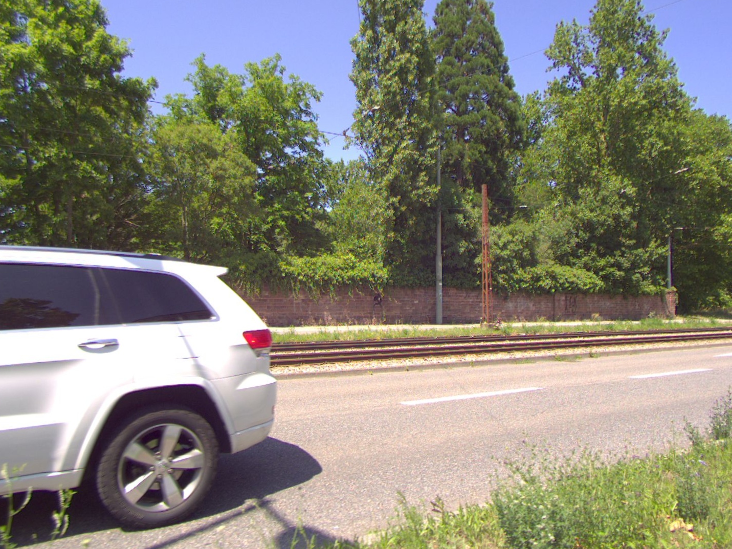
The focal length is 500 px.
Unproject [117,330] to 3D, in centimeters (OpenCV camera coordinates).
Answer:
(-164, 35, 321)

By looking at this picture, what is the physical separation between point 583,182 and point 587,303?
1102 centimetres

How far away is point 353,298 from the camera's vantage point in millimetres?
27010

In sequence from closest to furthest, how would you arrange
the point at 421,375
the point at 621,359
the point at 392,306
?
the point at 421,375, the point at 621,359, the point at 392,306

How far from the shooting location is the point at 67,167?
17746mm

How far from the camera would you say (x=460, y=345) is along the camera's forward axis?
54.5ft

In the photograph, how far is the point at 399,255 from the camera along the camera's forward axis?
2906cm

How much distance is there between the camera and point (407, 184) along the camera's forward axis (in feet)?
86.3

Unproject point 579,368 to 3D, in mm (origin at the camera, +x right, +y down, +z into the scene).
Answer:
(4815, 2051, 11700)

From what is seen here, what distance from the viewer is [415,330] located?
21.8 metres

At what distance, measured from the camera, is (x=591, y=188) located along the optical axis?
43245 mm

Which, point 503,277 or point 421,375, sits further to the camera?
point 503,277

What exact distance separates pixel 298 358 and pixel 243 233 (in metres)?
33.0

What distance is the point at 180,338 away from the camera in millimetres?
3307

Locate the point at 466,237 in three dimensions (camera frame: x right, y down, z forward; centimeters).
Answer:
(598, -213, 3089)

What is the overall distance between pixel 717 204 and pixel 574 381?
51638 mm

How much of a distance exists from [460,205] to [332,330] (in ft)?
88.8

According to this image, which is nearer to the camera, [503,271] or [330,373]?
[330,373]

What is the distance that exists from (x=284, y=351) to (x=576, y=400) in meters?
5.65

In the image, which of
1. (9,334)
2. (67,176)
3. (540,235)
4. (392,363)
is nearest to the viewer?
(9,334)

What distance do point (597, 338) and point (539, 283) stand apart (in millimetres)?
13870

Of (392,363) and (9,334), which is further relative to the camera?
(392,363)

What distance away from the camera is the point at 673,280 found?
4920cm
